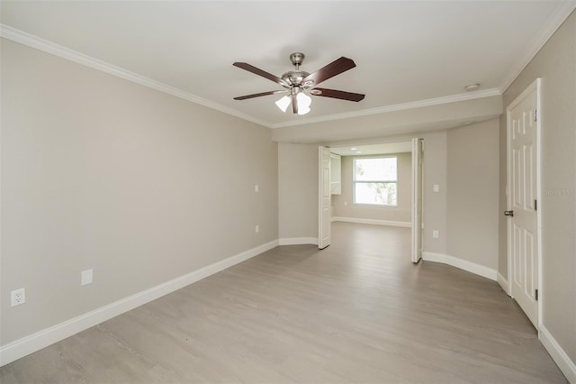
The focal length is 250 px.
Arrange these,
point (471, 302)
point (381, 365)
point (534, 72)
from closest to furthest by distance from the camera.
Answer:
point (381, 365), point (534, 72), point (471, 302)

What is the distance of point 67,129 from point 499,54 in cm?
395

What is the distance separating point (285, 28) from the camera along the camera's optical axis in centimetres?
190

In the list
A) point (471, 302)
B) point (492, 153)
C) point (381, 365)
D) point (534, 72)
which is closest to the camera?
point (381, 365)

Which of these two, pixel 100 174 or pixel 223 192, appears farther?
pixel 223 192

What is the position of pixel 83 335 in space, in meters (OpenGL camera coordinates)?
(-1.80, -1.26, -2.22)

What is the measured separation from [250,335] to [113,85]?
108 inches

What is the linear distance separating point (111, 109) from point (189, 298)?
2.18m

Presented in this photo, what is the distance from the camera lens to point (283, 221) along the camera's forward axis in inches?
208

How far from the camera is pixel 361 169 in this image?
8.41 metres

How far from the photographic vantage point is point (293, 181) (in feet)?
17.3

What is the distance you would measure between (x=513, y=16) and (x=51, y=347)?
4339mm

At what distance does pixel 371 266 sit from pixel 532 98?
2798 mm

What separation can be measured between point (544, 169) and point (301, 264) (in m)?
3.08

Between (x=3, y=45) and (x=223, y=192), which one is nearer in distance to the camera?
(x=3, y=45)

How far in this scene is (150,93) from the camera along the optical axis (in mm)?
2875

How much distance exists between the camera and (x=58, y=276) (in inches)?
85.7

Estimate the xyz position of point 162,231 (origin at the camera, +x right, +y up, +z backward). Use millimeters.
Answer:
(-1499, -467, -3020)

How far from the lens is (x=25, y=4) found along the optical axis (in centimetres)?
166

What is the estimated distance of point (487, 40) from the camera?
2.08 meters

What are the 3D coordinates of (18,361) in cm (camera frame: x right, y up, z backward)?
(-204, -128, -191)

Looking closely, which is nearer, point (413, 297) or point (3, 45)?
point (3, 45)

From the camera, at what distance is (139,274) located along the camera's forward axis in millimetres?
2785
